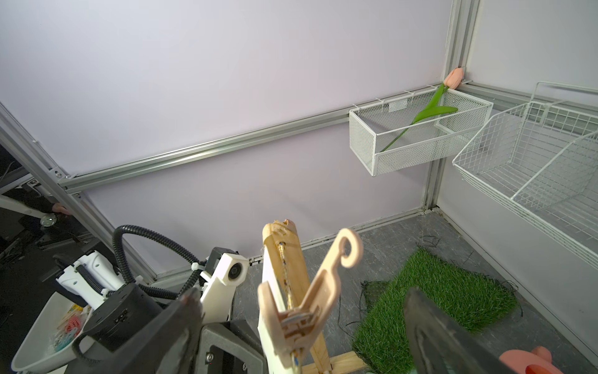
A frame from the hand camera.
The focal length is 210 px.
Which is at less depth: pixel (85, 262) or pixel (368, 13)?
Pixel (85, 262)
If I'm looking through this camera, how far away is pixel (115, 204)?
580 mm
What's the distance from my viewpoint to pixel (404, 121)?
564 mm
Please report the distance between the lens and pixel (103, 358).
224 mm
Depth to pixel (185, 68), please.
449 mm
